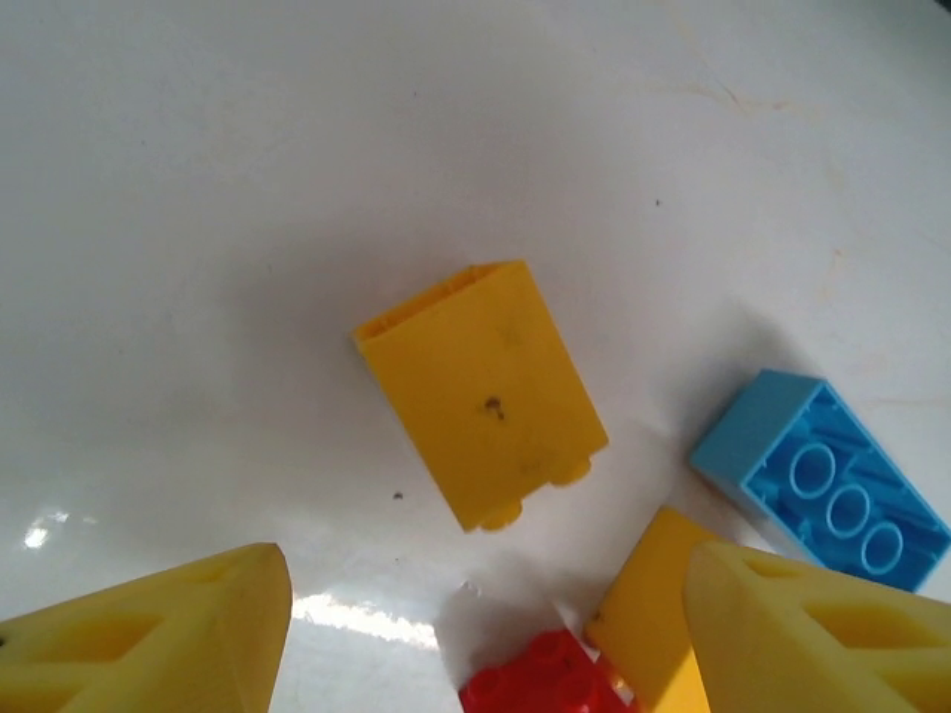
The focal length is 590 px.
For the yellow lego at pixel <483, 389> to have a larger x coordinate than the blue lego at pixel <820, 479>, which way must the x-axis increase across the image: left or right?
Answer: Left.
If every pixel's x is replaced by the image width minus x, which side of the blue lego at pixel <820, 479> does the red lego at pixel <543, 676> land on, left or right?
Answer: Right.
